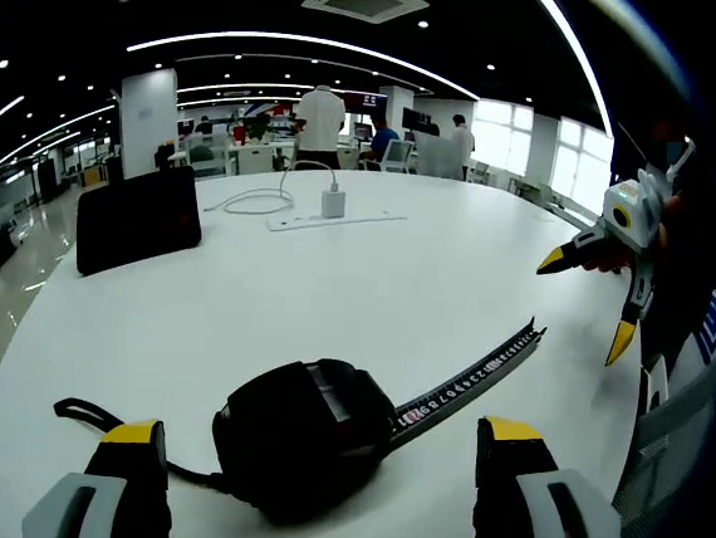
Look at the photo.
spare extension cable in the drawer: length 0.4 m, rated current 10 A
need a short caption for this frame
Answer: Gripper view of an office tabletop
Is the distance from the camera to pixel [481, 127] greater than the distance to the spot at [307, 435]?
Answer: Yes
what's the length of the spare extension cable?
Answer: The spare extension cable is 0.4 m long.
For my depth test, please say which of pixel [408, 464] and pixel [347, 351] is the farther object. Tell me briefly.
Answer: Pixel [347, 351], it's more distant.
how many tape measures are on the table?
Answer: Just one
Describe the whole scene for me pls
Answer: A wrist or gripper camera looks over a white table with a black tape measure partly pulled out in front, plus a dark flat object, a white charger with a cable and a white power strip further back. Another gripper with yellow tips reaches in from the right. Behind the table is an open office with people, desks, a dark ceiling with strip lights and bright windows.
